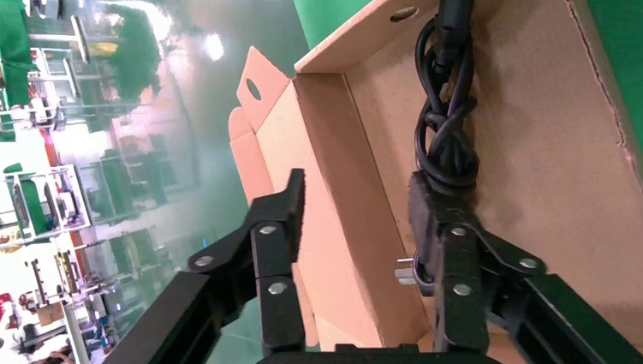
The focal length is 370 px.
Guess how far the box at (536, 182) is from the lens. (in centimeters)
21.3 centimeters.
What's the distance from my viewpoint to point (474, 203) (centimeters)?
24.4 centimeters.
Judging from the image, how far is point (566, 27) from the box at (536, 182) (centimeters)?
8.4 centimeters.
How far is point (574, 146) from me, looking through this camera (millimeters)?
194 millimeters.
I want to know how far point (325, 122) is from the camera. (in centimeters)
28.9 centimeters.
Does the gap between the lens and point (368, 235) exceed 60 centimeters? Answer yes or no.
No.
